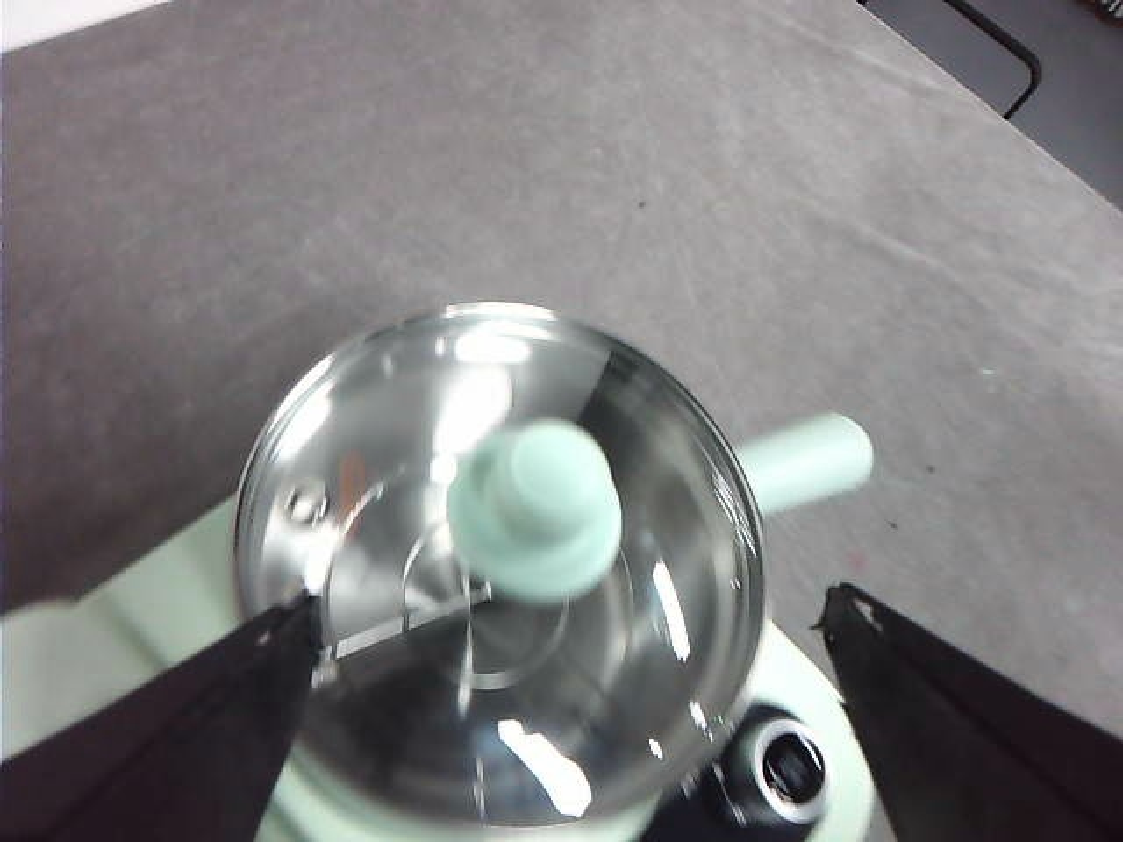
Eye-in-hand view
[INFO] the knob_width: 0.046 m
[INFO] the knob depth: 0.199 m
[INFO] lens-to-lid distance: 0.209 m
